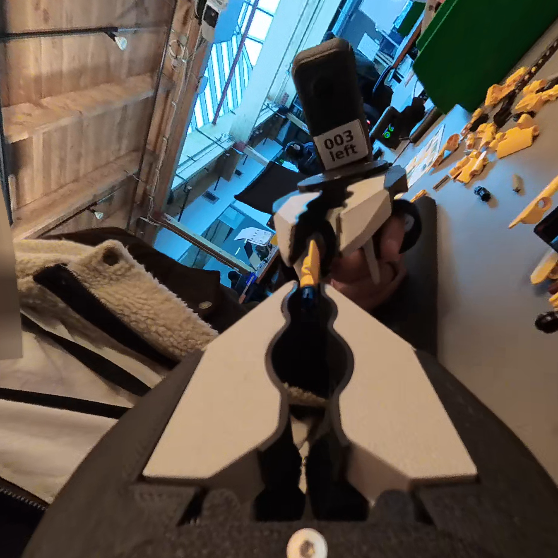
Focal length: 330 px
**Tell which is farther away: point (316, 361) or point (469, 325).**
point (316, 361)

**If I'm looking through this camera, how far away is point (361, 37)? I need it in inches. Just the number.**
204.4

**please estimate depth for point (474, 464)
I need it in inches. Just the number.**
2.3

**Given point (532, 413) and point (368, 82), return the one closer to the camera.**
point (532, 413)

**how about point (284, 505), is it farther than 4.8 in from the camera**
yes

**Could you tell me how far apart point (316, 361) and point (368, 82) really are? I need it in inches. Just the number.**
164.2

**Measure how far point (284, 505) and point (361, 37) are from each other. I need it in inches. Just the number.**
245.5

